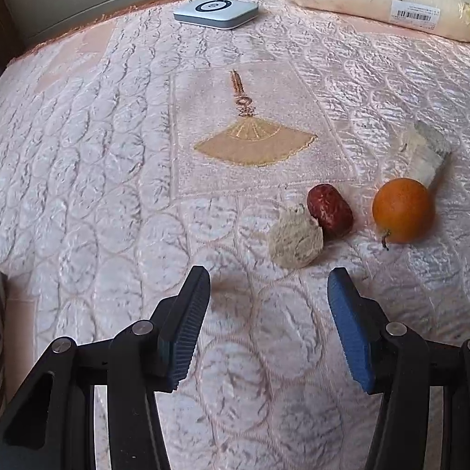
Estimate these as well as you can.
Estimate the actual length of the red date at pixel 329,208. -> In real life, the red date at pixel 329,208 is about 2.8 centimetres long.
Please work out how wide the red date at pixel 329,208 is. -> The real width of the red date at pixel 329,208 is roughly 1.7 centimetres.
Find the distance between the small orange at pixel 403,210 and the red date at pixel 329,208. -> The actual distance between the small orange at pixel 403,210 and the red date at pixel 329,208 is close to 3.6 centimetres.
